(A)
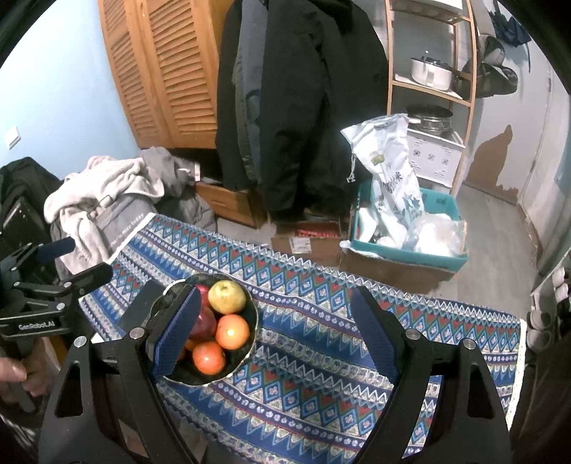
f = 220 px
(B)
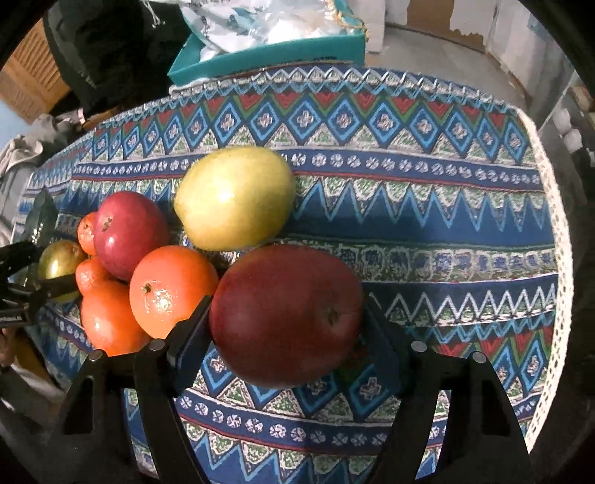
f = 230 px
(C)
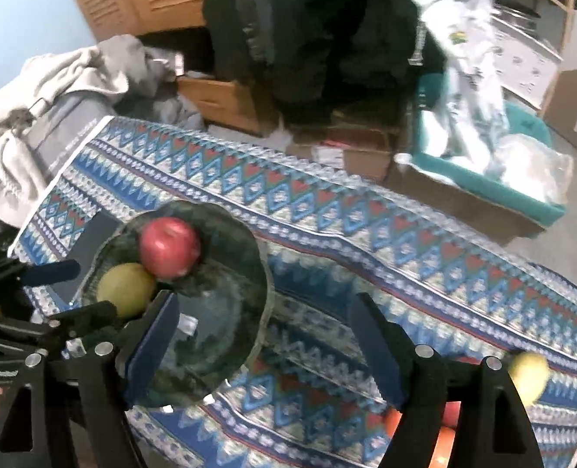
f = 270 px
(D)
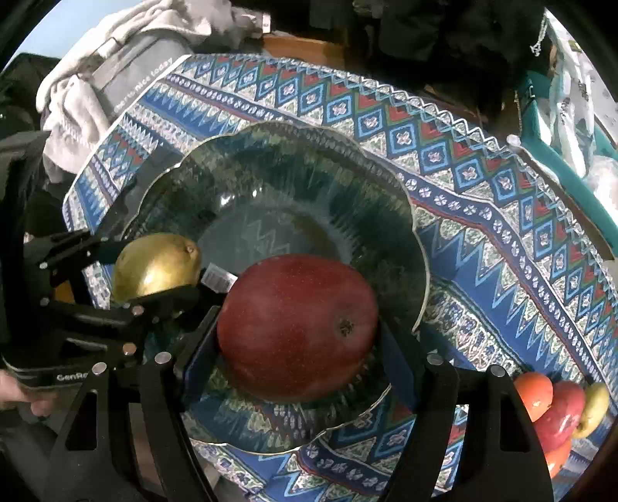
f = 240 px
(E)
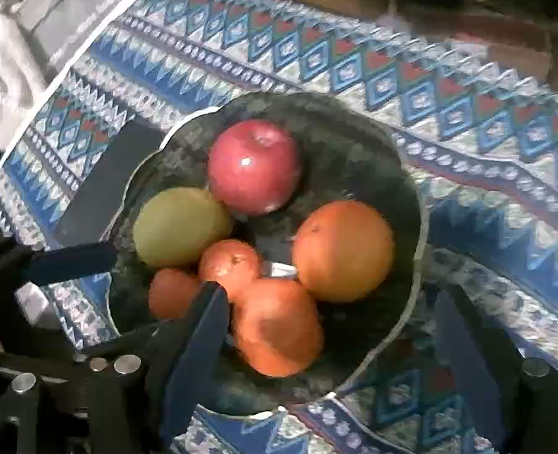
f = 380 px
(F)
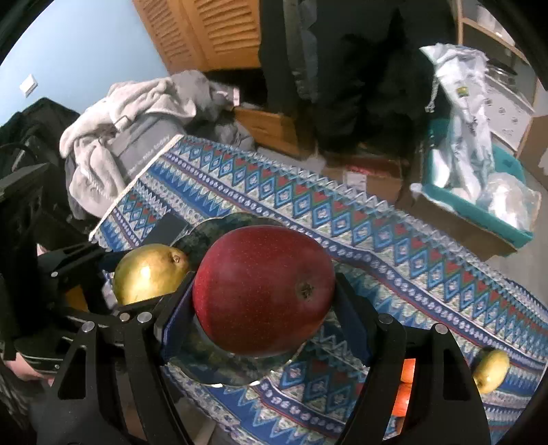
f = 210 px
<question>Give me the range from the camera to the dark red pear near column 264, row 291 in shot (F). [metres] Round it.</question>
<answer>About 0.08 m.</answer>
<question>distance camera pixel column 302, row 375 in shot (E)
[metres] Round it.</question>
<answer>About 0.23 m.</answer>
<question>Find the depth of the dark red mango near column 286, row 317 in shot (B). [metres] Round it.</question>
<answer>About 0.08 m.</answer>
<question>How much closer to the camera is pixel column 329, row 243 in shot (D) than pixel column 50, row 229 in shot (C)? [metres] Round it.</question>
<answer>0.18 m.</answer>
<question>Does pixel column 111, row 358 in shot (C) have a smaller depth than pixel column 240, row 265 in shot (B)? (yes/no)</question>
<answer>Yes.</answer>
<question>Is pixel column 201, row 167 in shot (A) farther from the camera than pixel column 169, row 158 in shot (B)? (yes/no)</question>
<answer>Yes.</answer>
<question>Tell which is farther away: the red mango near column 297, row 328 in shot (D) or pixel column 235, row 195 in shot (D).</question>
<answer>Pixel column 235, row 195 in shot (D).</answer>
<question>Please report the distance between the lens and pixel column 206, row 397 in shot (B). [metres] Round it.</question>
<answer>About 0.13 m.</answer>
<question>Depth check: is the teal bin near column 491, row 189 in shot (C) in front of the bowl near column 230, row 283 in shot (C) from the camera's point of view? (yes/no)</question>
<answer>No.</answer>
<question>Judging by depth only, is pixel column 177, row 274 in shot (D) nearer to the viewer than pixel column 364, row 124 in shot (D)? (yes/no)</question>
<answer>Yes.</answer>
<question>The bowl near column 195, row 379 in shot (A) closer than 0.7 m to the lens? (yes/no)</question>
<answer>Yes.</answer>
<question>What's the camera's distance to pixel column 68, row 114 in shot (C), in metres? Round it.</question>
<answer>About 0.39 m.</answer>
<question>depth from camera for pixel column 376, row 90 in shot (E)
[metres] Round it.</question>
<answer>About 0.31 m.</answer>
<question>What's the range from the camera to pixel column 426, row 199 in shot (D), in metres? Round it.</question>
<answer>About 0.17 m.</answer>
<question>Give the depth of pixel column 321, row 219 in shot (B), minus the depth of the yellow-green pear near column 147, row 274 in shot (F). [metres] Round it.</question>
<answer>0.04 m.</answer>
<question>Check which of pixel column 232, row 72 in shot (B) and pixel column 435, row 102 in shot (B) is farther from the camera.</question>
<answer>Pixel column 232, row 72 in shot (B).</answer>
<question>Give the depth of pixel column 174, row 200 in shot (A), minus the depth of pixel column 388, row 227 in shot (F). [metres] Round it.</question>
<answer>0.69 m.</answer>
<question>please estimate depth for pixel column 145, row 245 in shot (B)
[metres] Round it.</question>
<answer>About 0.14 m.</answer>
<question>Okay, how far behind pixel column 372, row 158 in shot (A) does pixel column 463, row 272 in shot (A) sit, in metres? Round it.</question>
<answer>About 0.27 m.</answer>
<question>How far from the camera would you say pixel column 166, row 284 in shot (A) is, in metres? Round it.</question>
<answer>About 0.50 m.</answer>
